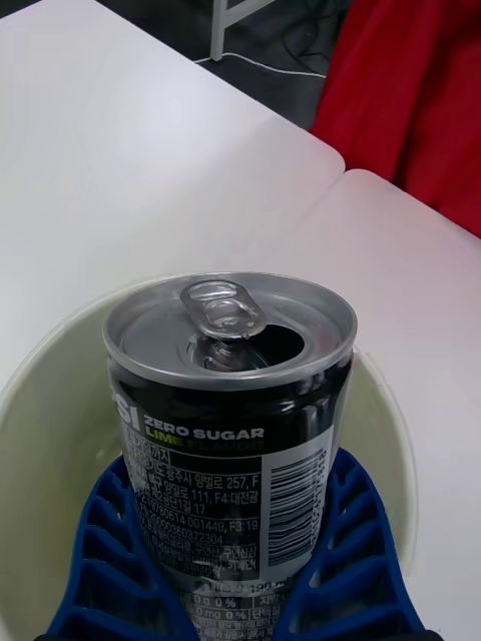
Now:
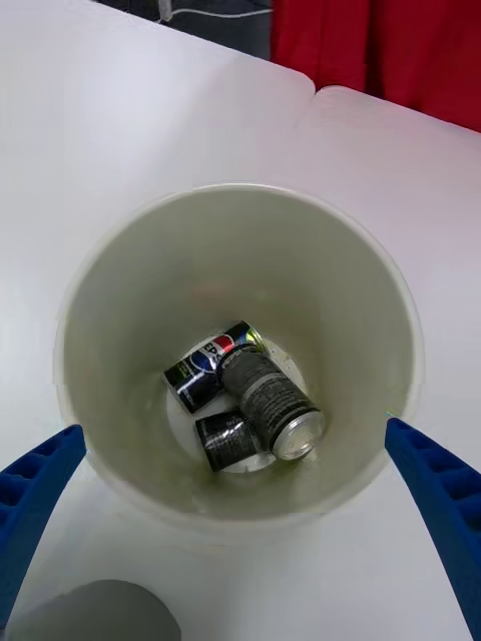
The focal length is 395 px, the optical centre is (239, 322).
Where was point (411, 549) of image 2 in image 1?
out of view
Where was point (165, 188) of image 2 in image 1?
[173, 232]
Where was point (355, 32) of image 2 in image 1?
[393, 127]
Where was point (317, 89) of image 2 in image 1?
[346, 169]
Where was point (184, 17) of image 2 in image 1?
[233, 60]
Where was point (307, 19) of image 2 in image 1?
[350, 102]
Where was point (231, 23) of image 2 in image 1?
[277, 77]
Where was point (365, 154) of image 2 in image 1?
[380, 244]
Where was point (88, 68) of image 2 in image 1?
[126, 94]
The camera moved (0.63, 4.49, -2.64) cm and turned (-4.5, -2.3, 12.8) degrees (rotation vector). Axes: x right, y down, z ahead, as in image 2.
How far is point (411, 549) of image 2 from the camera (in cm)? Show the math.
In image 1: out of view, so can't triangulate
Estimated depth ~ 38.3 cm
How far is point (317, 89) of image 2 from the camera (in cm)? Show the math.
In image 1: (346, 169)
Lens distortion: small
Corrected for the turn = (346, 169) rotated by (4.5, 2.3, -12.8) degrees = (325, 108)
Shift in y = 108 - 89 = 19 px
Pixels from centre = 108 - 322 = -214 px
Depth = (focal length * move down - pixels from centre * move ahead) / shift = (395 * 4.49 - (-214) * (-2.64)) / 19 = (1773.55 - 564.96) / 19 = 1208.59 / 19 = 63.6 cm
